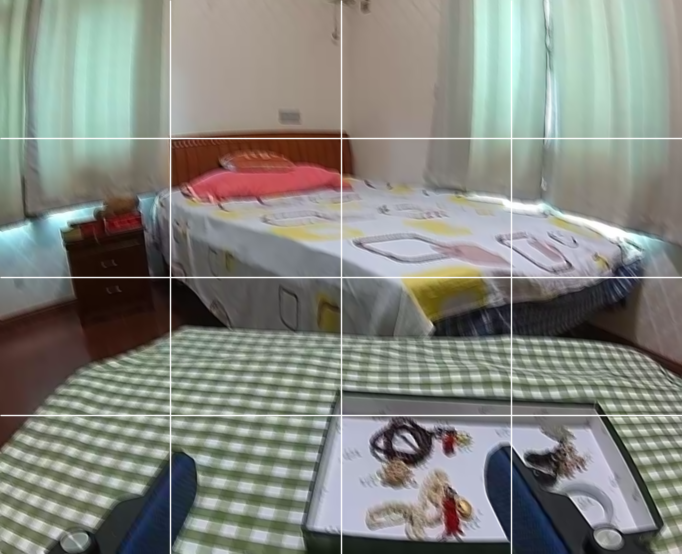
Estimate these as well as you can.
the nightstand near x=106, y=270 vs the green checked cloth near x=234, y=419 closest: green checked cloth
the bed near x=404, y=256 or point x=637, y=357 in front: point x=637, y=357
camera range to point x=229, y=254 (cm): 139
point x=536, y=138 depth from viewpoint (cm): 183
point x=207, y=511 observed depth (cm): 33
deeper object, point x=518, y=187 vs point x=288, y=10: point x=288, y=10
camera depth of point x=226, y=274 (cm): 143
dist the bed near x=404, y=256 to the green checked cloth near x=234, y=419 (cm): 58
